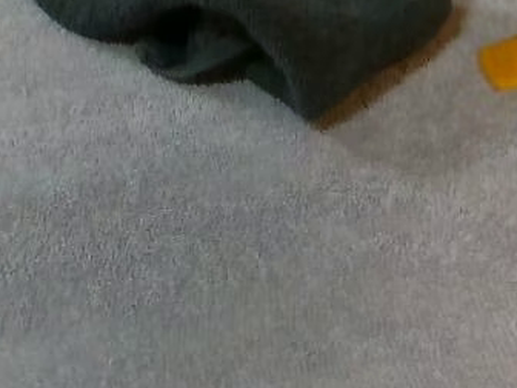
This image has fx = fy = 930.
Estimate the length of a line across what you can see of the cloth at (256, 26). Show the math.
Real size ≈ 17.9 cm
Endpoints: (66, 26), (439, 26)
Apparent size = 439 − 66 = 373 px
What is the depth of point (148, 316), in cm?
35.0
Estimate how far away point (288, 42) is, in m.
0.379
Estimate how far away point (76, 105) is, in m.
0.435
